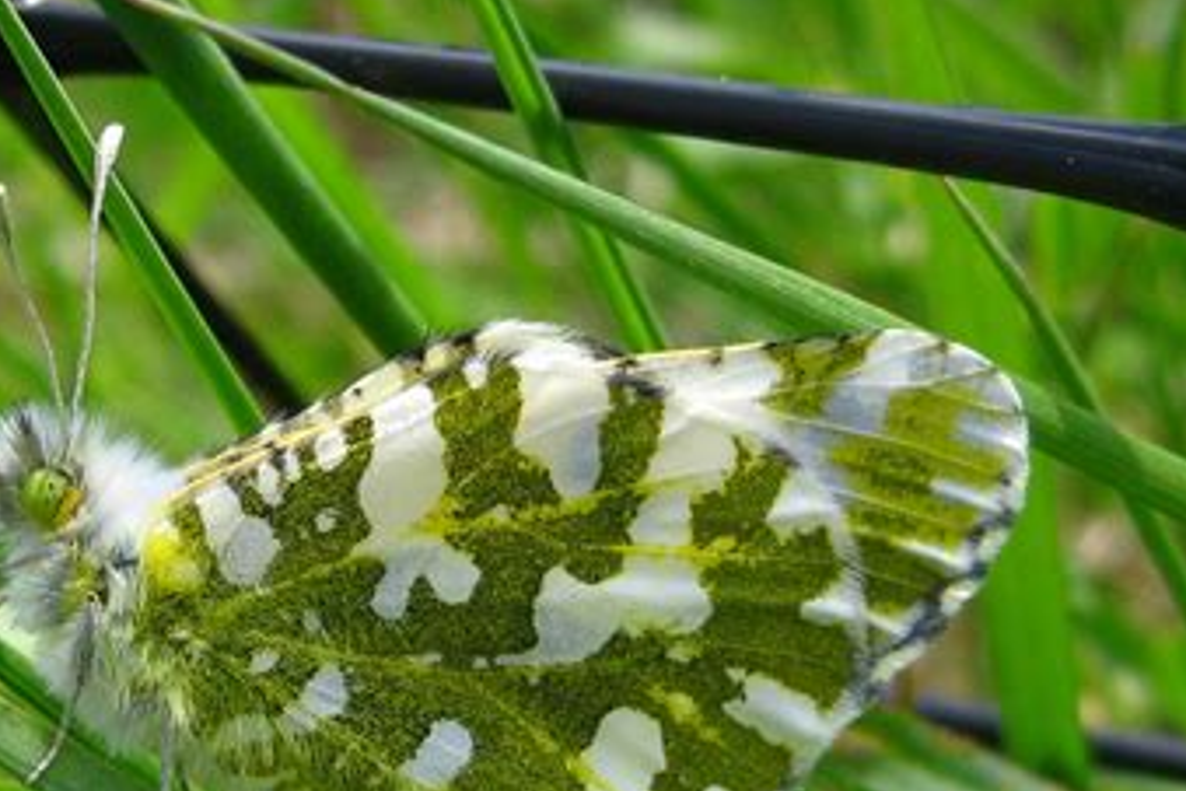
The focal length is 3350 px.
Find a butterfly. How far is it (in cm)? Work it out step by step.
Location: (523, 589)
Opposite edges: (19, 621), (1005, 537)
Apparent size = √((1005 - 19)² + (621 - 537)²) = 990 px
Physical size ≈ 2.4 cm
Distance = focal length · physical size / apparent size = 3350 · 2.4 / 990 = 8.1 cm
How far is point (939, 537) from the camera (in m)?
0.079
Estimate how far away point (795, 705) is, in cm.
8.0
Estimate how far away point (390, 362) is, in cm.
7.8
